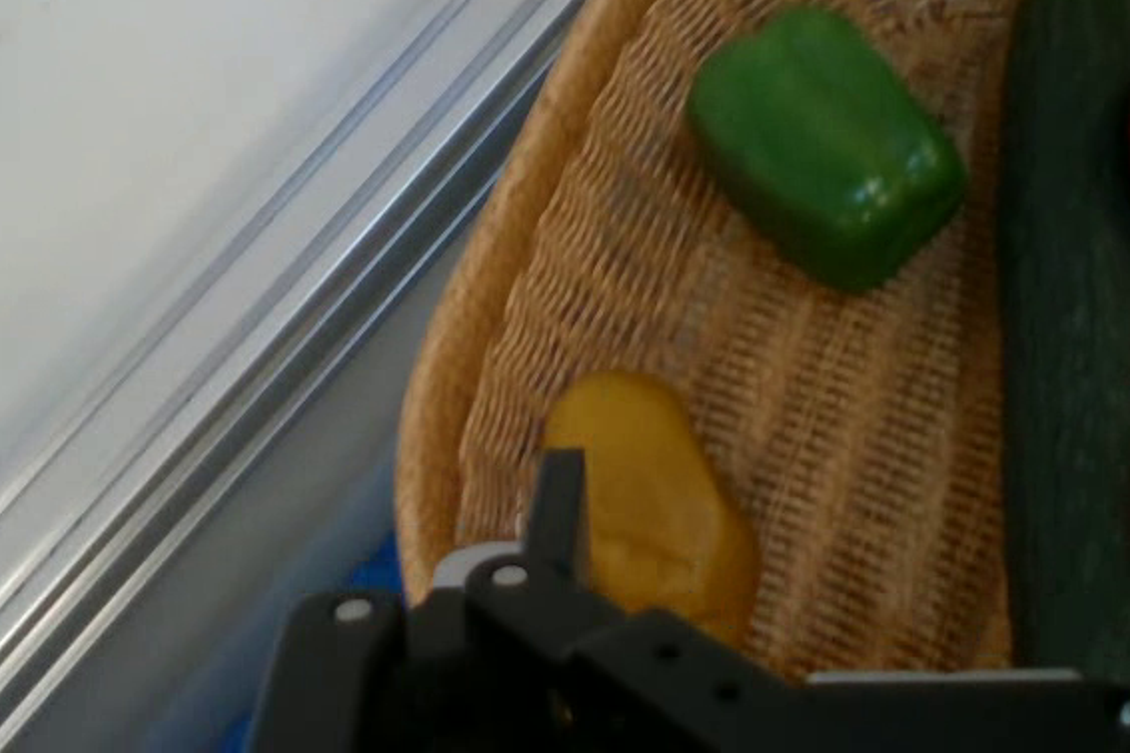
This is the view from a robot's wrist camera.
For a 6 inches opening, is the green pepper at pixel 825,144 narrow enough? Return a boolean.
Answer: True
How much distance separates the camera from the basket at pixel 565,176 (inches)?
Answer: 15.5
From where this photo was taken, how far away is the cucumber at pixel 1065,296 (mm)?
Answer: 339
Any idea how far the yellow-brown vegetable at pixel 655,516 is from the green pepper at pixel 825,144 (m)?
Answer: 0.121
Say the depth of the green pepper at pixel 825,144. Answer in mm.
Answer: 361
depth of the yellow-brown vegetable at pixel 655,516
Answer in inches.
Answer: 13.0
